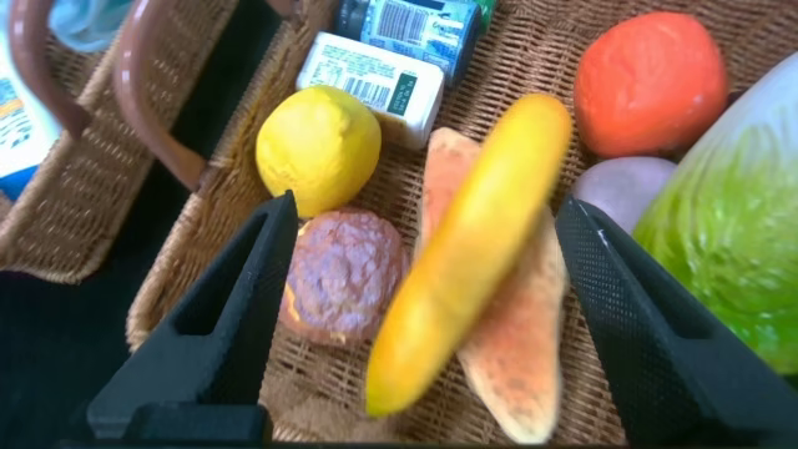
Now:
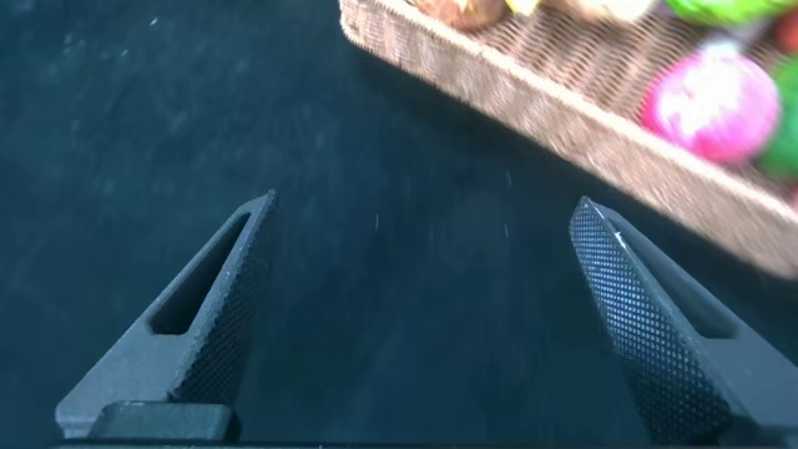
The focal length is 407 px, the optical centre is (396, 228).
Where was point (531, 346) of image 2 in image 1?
out of view
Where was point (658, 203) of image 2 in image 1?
out of view
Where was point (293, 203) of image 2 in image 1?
out of view
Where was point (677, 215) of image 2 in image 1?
out of view
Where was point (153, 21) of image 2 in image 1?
out of view
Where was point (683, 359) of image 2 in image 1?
on the gripper
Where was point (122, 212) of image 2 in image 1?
out of view
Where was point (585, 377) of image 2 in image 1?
out of view
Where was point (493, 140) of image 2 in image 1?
out of view
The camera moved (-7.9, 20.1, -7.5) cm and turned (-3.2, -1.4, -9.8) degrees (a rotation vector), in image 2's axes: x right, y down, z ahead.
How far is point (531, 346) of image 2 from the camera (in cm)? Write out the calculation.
Same point in image 1: out of view, so can't triangulate
Depth: about 28.2 cm
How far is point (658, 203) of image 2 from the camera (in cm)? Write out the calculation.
Same point in image 1: out of view, so can't triangulate
Depth: about 28.9 cm
